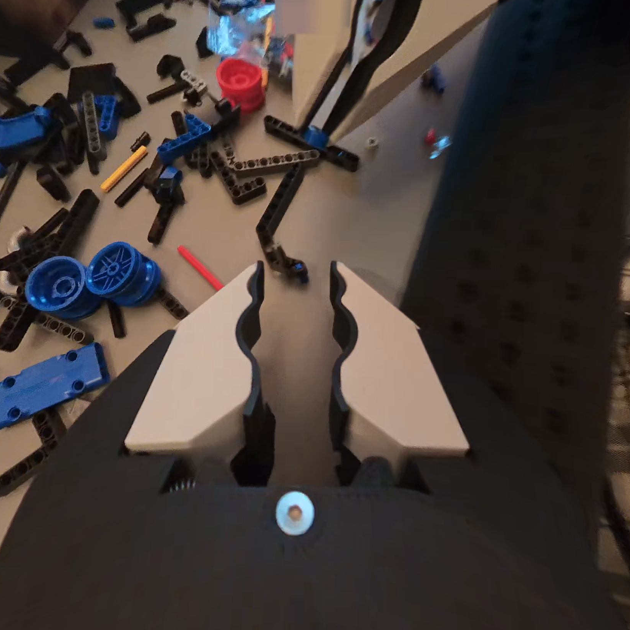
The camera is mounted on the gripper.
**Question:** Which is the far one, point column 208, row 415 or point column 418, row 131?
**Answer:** point column 418, row 131

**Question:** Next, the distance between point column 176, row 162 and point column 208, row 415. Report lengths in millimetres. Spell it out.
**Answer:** one hundred ninety-two millimetres

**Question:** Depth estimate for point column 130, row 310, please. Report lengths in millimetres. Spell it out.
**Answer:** one hundred seventy-one millimetres

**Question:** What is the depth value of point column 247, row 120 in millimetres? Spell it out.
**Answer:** two hundred eight millimetres

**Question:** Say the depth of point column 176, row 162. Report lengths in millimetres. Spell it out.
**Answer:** one hundred ninety-seven millimetres

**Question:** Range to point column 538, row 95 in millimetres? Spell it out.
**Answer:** one hundred ninety-four millimetres

